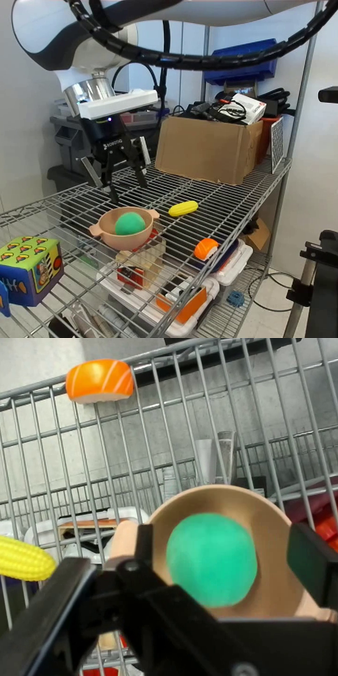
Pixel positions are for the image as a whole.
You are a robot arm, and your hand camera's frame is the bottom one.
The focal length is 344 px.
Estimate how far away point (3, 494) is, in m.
1.143
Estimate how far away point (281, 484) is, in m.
0.875
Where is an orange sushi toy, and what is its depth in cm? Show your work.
Location: (100, 380)
Edges: (65, 385), (134, 377)
Apparent size = √((134 − 65)² + (385 − 377)²) = 69 px
Physical size ≈ 5.9 cm
Depth = focal length × physical size / apparent size = 344 × 5.9 / 69 = 29.4 cm
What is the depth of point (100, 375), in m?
0.281
